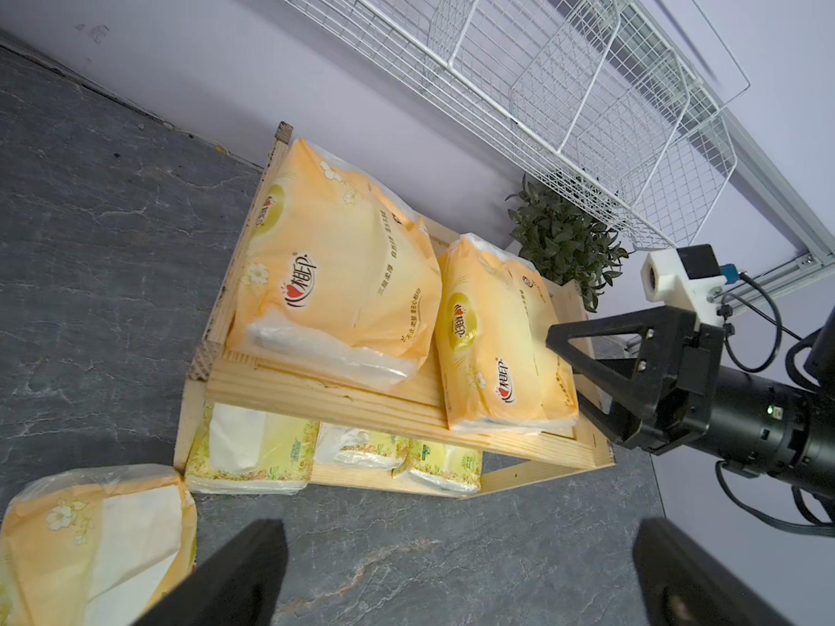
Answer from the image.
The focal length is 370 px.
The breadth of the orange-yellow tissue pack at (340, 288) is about four inches.
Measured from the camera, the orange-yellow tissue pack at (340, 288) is eight inches away.
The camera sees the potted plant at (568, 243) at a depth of nineteen inches.
